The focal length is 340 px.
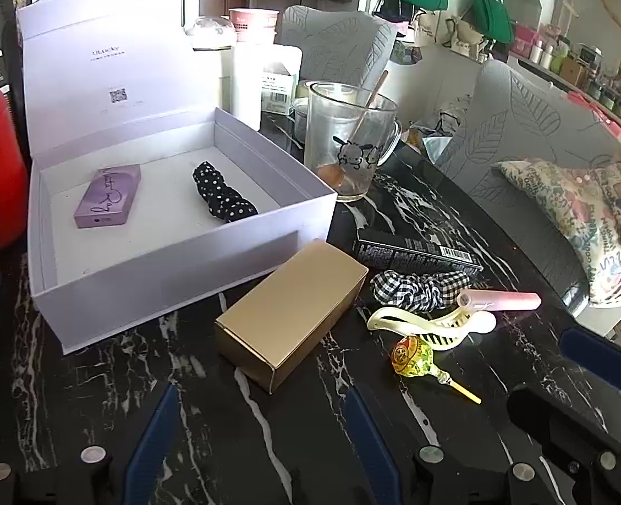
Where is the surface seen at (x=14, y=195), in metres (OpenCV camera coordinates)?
(-0.269, -0.066, 0.221)

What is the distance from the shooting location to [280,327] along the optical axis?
180mm

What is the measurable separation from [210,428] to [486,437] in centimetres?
18.5

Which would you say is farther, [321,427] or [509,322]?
[509,322]

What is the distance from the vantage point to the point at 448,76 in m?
1.999

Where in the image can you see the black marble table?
(160, 483)

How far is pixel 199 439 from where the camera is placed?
0.158 meters

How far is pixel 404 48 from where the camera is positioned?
1806 mm

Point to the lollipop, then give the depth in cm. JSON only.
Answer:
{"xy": [417, 358], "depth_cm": 19.8}

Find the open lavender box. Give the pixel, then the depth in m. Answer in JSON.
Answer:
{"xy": [171, 258], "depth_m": 0.192}

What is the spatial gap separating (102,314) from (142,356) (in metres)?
0.038

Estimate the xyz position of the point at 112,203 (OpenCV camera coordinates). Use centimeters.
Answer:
(-17.7, -5.0, 26.8)

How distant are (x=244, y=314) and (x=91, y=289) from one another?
3.63 inches

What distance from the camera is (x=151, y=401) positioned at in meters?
0.089

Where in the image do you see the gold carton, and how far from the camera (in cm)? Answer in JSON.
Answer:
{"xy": [292, 312], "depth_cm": 18.9}

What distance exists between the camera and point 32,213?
0.639 ft

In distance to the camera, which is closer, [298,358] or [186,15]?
[298,358]

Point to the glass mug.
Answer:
[346, 147]

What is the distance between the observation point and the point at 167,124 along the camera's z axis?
1.121 ft

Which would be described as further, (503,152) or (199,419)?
(503,152)

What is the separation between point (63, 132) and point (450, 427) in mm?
439

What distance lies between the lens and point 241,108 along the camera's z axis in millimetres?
426
